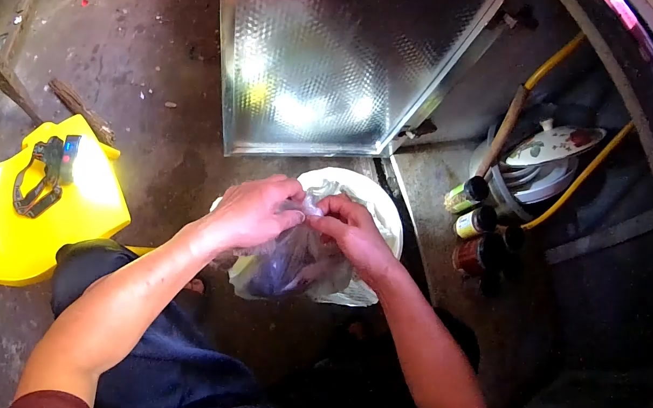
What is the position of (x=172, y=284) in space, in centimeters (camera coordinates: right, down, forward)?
(-15.0, 8.2, 29.5)

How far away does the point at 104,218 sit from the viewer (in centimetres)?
45.2

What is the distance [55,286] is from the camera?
26.9cm

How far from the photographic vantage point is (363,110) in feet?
2.709

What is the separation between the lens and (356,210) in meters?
0.400

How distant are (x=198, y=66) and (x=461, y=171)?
0.820 meters

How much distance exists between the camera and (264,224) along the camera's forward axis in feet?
1.159

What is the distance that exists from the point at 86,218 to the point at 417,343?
0.522 meters

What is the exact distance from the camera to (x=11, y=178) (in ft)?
1.286

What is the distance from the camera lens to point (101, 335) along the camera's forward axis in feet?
0.740

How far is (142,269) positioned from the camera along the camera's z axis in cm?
27.8

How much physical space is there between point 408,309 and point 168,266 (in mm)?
261

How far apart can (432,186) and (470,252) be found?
19.4cm

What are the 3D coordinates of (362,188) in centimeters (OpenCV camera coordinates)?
(8.5, -3.5, 76.7)

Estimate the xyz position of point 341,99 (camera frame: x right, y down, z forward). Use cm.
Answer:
(4.3, -26.1, 80.8)

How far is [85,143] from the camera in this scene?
1.568 ft

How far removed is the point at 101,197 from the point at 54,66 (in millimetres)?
718

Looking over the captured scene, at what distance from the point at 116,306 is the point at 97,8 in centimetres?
117.9
